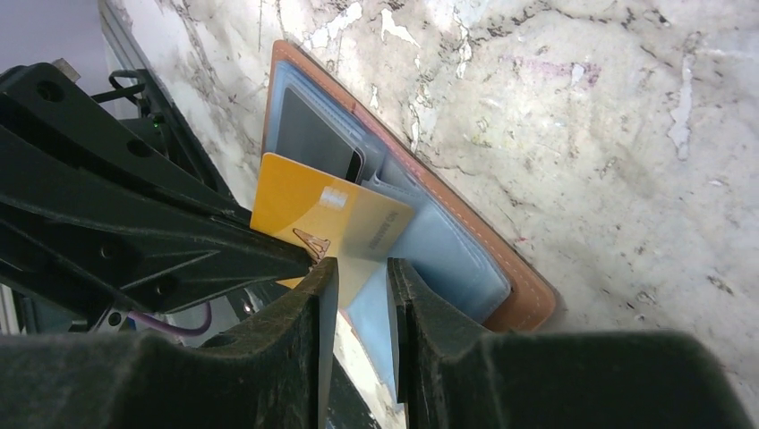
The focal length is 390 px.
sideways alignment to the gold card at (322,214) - left 1.5cm
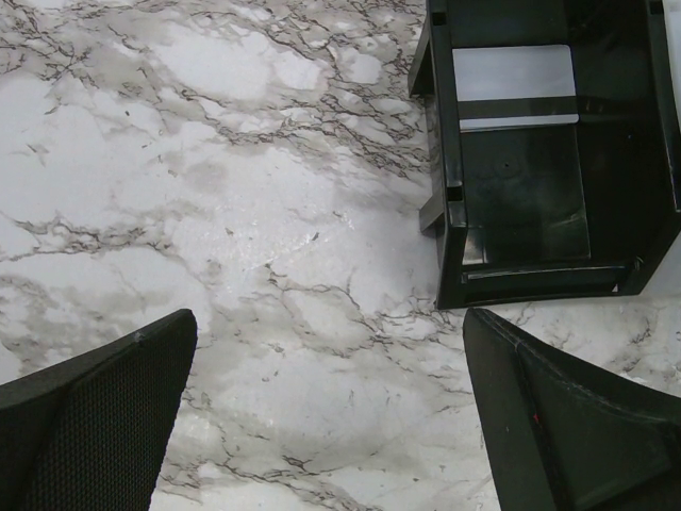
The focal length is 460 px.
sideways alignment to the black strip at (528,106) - right 12.3cm
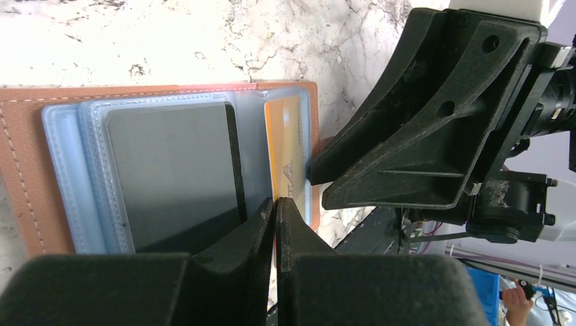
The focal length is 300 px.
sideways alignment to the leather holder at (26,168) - left 7.0cm
